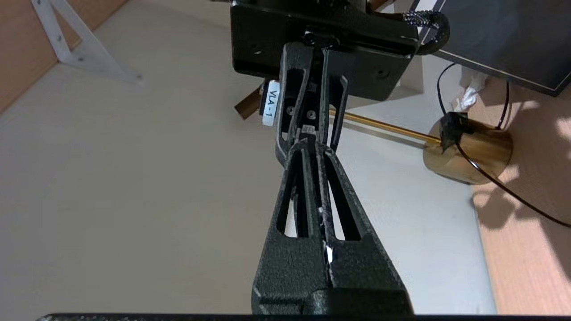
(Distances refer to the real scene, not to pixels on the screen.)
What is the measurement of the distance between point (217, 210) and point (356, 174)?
26.9 cm

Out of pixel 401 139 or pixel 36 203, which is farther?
pixel 401 139

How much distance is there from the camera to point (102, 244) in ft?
1.30

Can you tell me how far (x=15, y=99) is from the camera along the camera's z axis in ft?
1.61

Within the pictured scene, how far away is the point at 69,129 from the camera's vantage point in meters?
0.48

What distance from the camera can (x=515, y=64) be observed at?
45.0 cm

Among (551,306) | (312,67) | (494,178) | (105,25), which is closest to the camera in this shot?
(312,67)

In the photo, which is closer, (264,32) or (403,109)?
(264,32)

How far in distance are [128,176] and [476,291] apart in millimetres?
600

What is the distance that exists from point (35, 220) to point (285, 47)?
0.44m

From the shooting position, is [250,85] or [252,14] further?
[250,85]

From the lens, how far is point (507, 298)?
1.509 ft

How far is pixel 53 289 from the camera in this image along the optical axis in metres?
0.36

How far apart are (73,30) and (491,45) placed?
0.74 metres

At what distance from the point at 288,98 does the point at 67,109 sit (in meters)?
0.52

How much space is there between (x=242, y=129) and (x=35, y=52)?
38.6 centimetres

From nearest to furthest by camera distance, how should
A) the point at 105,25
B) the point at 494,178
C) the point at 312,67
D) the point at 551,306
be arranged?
the point at 312,67 < the point at 551,306 < the point at 494,178 < the point at 105,25

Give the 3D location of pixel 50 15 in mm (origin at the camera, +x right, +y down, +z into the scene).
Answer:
(-414, -262, 508)

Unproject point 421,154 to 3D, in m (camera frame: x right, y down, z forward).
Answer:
(0.297, -0.023, 0.632)

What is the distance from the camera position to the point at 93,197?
429 mm

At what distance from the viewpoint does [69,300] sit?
1.167 ft

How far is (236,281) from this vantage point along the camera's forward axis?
407 millimetres

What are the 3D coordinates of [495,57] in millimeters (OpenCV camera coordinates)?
(326, -167, 446)
